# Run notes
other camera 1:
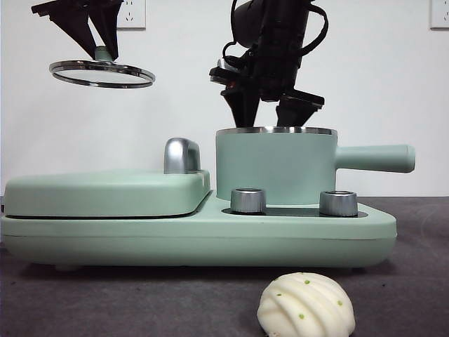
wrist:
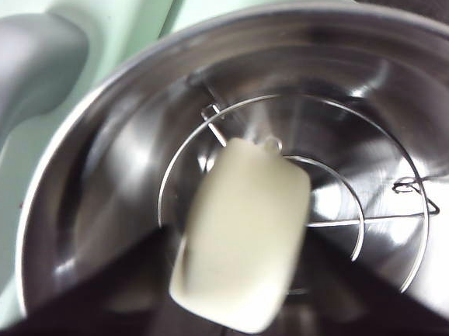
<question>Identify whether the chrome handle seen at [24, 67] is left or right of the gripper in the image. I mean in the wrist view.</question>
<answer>Left.</answer>
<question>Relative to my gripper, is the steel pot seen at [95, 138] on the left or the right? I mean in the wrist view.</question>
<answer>Left.</answer>
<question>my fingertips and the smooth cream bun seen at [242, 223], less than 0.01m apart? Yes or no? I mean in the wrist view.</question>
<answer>No.</answer>
